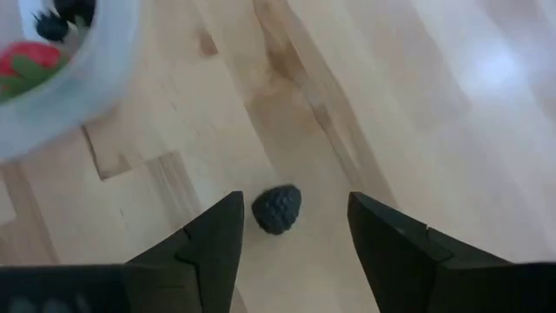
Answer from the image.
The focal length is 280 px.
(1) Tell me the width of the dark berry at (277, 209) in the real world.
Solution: 2.5 cm.
